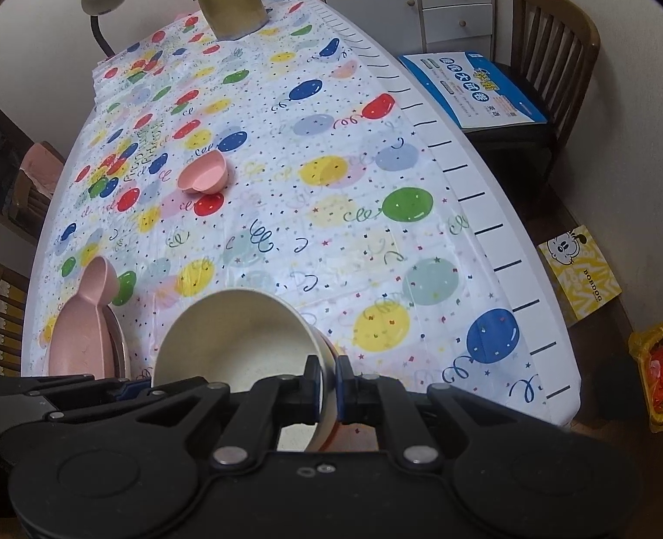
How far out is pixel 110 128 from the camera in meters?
0.595

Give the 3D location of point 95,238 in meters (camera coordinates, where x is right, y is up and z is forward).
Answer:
(-0.378, 0.056, 0.418)

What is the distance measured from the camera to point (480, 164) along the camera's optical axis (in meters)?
0.303

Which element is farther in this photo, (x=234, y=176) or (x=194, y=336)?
(x=234, y=176)

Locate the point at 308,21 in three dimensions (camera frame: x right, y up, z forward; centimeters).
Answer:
(-4.7, 53.2, 54.2)

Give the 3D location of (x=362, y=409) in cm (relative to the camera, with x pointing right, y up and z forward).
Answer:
(1.0, -4.3, 9.4)

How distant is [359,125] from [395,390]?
0.345 m

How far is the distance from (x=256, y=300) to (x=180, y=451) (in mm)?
121

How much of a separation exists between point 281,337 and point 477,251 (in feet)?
0.593

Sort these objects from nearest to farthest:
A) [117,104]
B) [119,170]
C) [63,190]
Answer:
[119,170] < [63,190] < [117,104]

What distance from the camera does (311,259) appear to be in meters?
0.300

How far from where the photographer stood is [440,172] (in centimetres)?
30.0

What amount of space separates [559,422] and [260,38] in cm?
80.1

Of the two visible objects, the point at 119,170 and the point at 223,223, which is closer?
the point at 223,223

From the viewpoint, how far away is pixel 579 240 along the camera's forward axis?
0.847 m

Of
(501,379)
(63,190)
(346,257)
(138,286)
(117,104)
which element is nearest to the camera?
(501,379)

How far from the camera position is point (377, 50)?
44.0 centimetres

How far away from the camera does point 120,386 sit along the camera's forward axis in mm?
151

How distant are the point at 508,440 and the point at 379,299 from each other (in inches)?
8.39

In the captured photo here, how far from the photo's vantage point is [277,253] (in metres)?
0.313

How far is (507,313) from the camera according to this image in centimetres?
23.0

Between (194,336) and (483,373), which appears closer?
(194,336)

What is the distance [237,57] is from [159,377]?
0.645 m
